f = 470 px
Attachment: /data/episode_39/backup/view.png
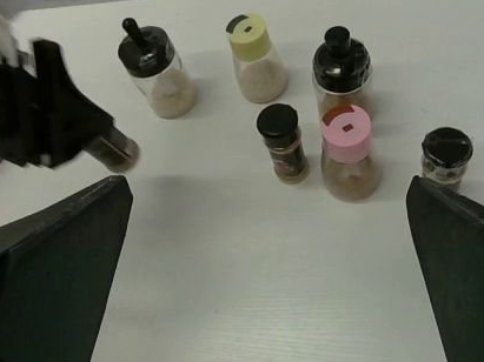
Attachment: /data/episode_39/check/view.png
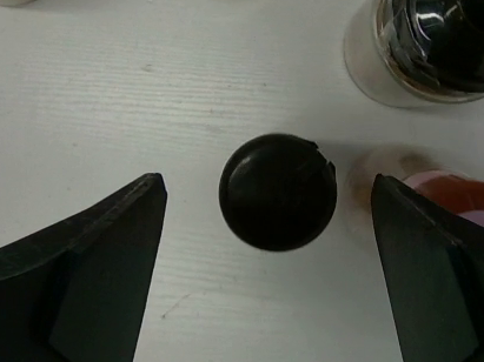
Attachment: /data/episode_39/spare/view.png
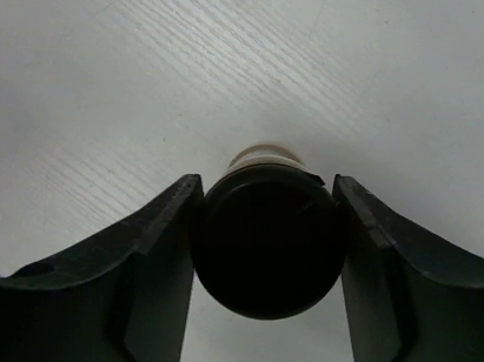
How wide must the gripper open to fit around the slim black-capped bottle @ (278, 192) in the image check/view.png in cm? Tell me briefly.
Approximately 4.0 cm.

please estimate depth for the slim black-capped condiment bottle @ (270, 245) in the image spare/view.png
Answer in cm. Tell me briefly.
Estimated at 11.4 cm.

